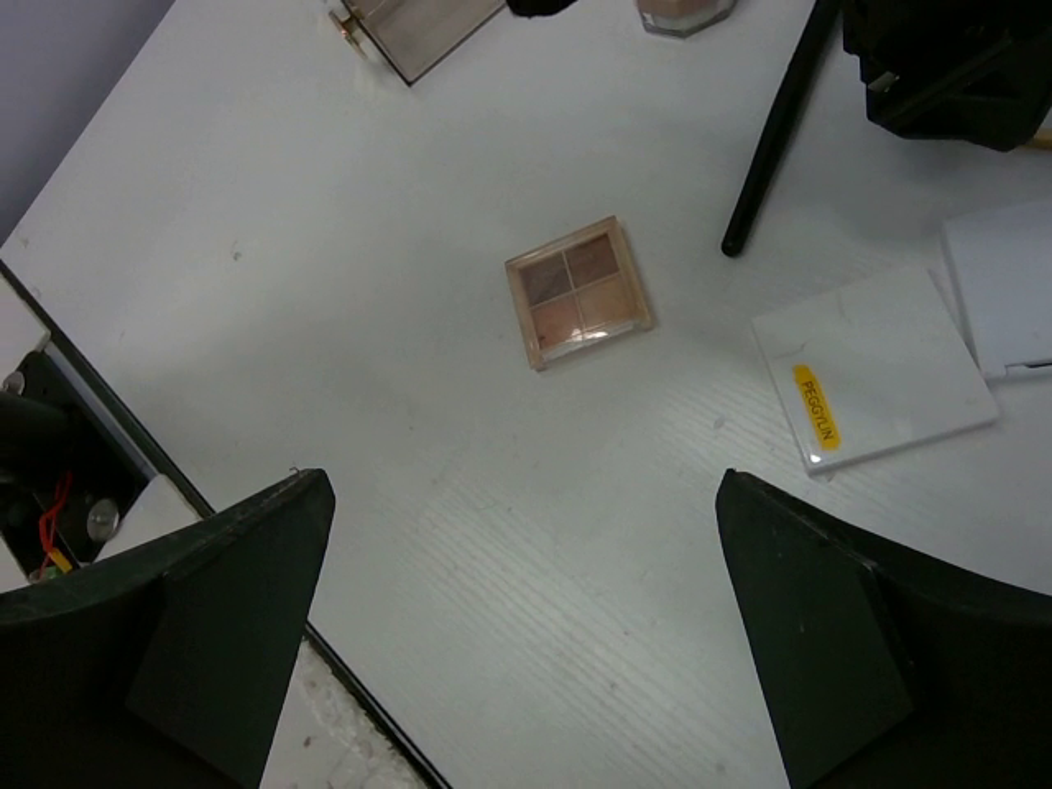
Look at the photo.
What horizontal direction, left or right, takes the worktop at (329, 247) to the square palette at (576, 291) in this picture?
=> right
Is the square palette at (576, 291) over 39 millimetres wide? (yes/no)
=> yes
